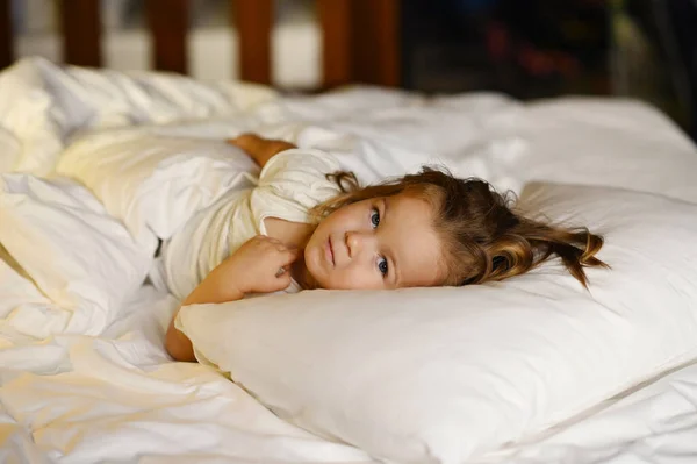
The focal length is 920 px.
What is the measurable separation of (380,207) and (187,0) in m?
1.29

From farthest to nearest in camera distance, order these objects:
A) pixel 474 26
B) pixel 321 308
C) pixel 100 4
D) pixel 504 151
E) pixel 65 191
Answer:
1. pixel 474 26
2. pixel 100 4
3. pixel 504 151
4. pixel 65 191
5. pixel 321 308

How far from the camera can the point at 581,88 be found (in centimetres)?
367

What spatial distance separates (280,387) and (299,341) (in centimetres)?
5

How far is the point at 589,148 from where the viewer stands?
1.81 m

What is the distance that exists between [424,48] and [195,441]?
306 centimetres

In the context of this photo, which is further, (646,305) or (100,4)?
(100,4)

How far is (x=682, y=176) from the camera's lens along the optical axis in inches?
64.2

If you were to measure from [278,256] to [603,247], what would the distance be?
40cm

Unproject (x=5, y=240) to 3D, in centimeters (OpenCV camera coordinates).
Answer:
(-46, 1, 123)

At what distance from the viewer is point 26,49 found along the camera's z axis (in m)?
2.31

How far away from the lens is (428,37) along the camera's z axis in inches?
150

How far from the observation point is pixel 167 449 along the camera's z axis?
917 millimetres

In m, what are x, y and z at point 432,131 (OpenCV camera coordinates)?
(0.16, -0.19, 1.74)

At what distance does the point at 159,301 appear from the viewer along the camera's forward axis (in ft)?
4.30

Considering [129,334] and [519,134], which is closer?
[129,334]

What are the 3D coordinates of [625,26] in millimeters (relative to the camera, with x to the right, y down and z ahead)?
(863, -640, 2867)

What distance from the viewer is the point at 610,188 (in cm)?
136

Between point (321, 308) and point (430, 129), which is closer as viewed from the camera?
point (321, 308)

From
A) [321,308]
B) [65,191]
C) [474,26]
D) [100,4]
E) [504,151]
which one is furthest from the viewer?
[474,26]

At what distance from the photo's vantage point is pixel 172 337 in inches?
46.1

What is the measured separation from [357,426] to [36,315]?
0.50 metres

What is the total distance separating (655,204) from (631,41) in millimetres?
1752
